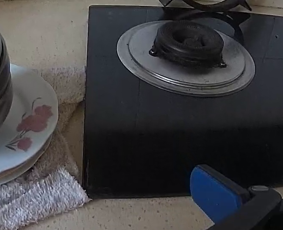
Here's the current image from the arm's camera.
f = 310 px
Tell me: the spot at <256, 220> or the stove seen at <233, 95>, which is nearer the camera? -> The spot at <256, 220>
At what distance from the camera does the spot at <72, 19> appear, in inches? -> 19.4in
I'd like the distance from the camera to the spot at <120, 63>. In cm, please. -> 39.9cm
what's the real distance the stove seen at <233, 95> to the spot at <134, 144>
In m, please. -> 0.146m
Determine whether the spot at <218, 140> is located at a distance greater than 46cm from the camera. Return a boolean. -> False
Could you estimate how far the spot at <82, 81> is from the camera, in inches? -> 14.5in
